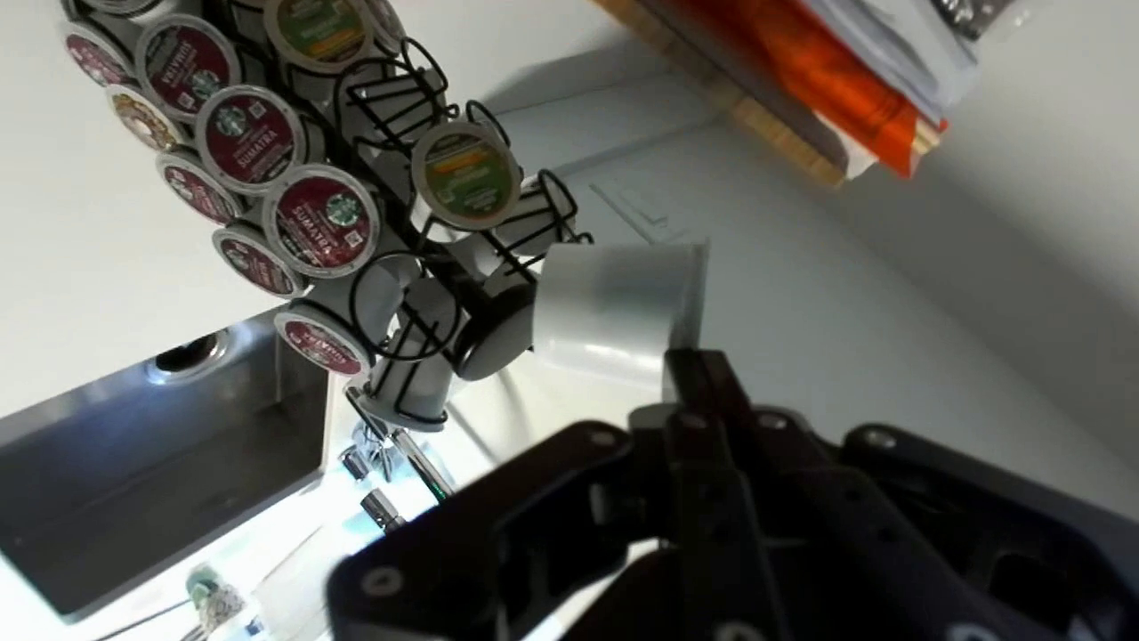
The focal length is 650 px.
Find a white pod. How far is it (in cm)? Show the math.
Pixel: (614, 306)
Edges: (534, 310), (701, 323)
Apparent size = √((701 − 534)² + (323 − 310)²) = 168 px
Real size ≈ 4.7 cm
Distance from the camera = focal length × real size / apparent size = 650 × 4.7 / 168 = 18.2 cm
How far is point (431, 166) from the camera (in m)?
0.285
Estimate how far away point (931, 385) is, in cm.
75.6
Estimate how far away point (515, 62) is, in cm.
78.4
